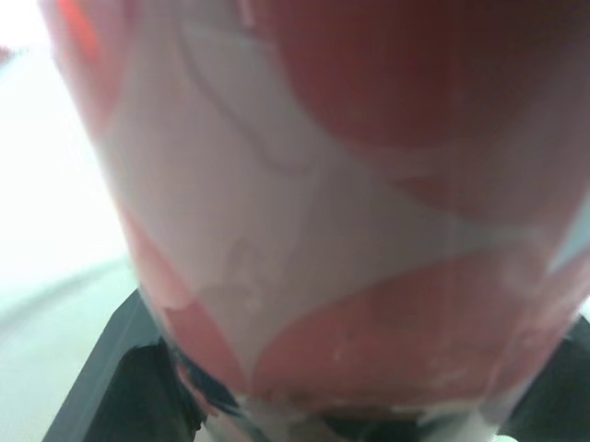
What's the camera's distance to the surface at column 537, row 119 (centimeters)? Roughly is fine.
5 cm
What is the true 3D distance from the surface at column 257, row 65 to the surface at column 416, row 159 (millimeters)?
22 mm
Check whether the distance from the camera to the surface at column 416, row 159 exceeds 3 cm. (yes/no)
yes
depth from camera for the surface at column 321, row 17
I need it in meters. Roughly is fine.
0.04 m
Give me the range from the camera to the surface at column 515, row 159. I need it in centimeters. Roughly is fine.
5 cm
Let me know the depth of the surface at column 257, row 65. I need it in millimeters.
42 mm
